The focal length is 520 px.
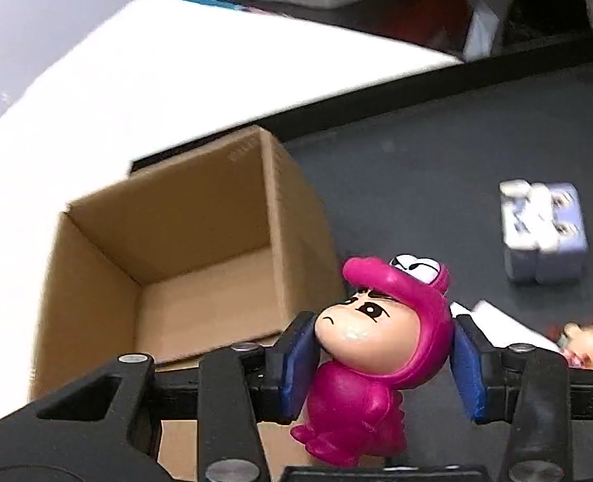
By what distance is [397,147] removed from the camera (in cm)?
37.1

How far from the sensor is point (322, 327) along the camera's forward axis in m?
0.12

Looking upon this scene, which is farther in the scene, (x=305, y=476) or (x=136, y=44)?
(x=136, y=44)

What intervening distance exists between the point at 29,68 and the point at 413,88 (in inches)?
60.99

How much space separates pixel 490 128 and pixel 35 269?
1.384ft

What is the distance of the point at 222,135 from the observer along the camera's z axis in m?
0.41

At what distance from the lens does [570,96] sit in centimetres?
33.5

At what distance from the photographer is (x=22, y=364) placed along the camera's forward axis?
387 mm

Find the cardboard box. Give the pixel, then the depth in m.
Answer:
(177, 270), 0.364 m

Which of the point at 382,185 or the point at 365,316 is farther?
the point at 382,185

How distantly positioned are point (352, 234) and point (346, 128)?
101mm

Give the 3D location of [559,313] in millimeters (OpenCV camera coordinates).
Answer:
(144, 43, 259)

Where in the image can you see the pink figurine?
[371, 367]

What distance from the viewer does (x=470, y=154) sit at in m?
0.34

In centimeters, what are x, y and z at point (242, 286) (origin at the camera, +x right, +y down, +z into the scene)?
(-3.6, 3.0, 34.2)

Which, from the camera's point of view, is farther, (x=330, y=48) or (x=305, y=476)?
(x=330, y=48)

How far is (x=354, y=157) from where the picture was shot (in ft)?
1.25

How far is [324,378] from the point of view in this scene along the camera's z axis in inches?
4.90

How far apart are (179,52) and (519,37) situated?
1.637 ft
